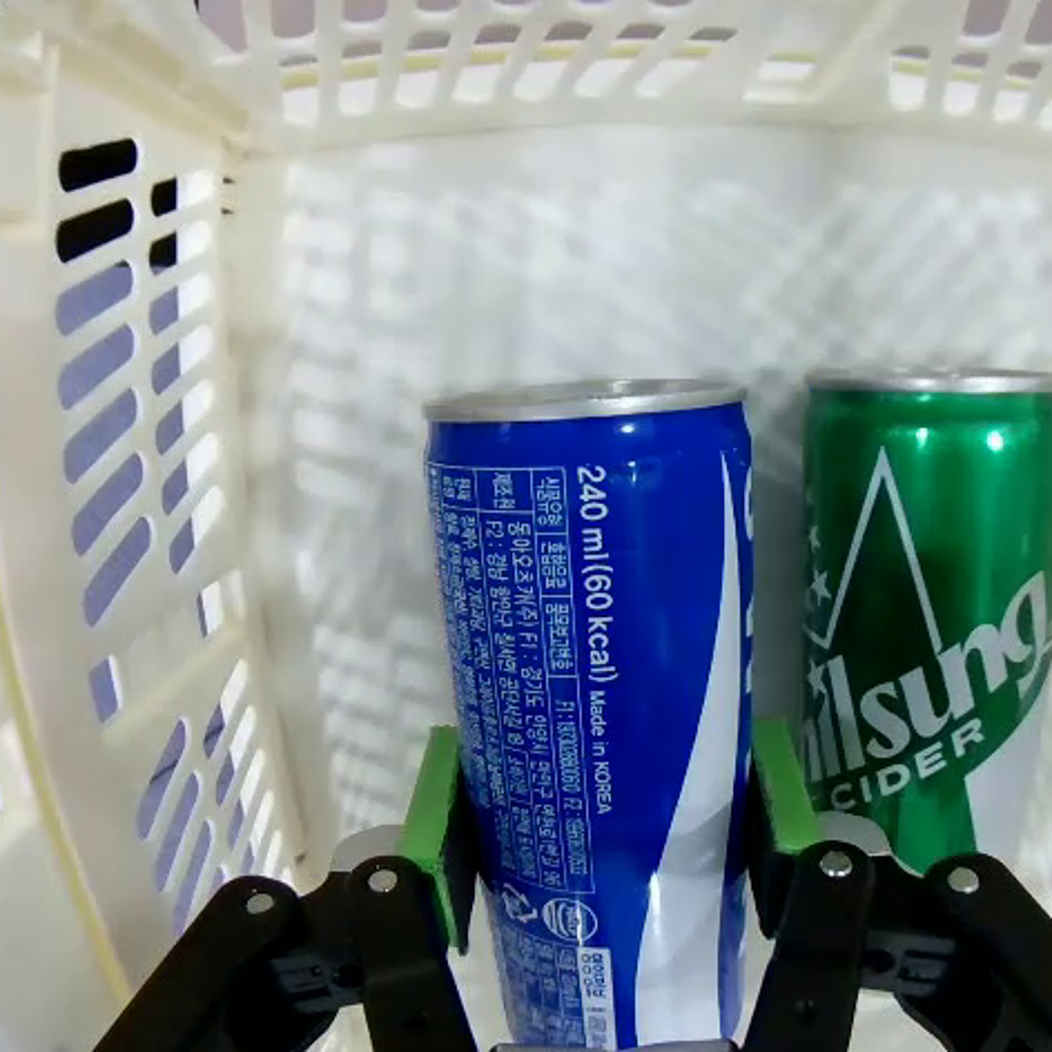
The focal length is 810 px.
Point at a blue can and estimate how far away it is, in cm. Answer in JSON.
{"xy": [591, 669], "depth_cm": 11.2}
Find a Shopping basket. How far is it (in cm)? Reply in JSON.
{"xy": [101, 446], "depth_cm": 11.3}
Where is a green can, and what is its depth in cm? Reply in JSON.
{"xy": [932, 602], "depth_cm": 13.3}
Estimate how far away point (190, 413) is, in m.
0.15
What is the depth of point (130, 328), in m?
0.12
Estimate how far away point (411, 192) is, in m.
0.16
